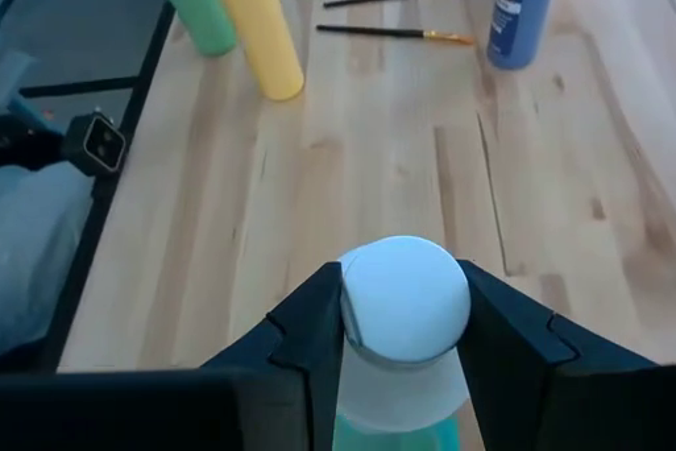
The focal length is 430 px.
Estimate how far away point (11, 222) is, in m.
0.581
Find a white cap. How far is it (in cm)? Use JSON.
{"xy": [407, 293], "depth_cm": 9.4}
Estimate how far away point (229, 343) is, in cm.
33.5
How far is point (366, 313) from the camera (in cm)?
9.2
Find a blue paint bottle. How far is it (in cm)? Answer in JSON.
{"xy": [521, 1], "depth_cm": 37.0}
